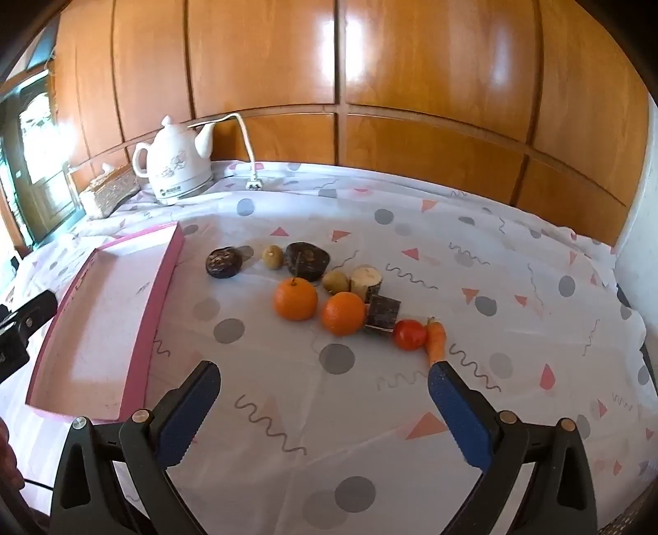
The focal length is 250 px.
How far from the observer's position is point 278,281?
28.0 cm

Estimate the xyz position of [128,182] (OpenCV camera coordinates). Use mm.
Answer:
(-587, -317, 547)

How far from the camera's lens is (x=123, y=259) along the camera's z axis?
1.023 feet

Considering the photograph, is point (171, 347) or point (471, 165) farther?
point (471, 165)

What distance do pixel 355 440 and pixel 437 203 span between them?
1.207 feet

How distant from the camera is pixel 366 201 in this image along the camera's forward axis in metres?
0.398

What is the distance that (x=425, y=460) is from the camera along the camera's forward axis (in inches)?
5.67

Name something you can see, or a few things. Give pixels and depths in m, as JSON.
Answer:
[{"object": "dark round fruit", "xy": [224, 262], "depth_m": 0.278}, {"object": "carrot", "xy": [436, 338], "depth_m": 0.216}, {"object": "pale stub", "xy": [365, 280], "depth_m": 0.248}, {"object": "tomato", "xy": [409, 334], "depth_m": 0.216}]

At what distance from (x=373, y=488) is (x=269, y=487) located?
72 millimetres

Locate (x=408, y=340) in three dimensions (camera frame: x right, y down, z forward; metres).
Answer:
(0.076, 0.048, 0.215)

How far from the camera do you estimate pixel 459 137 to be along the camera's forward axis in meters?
0.380

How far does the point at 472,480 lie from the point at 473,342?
14.0 centimetres

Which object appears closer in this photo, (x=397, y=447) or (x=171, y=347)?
(x=397, y=447)

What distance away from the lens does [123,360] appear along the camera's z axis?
0.191 m

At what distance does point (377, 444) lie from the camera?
157mm

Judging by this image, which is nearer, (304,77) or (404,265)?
(404,265)

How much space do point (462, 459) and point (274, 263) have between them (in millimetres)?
273

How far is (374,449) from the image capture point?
15.4 centimetres
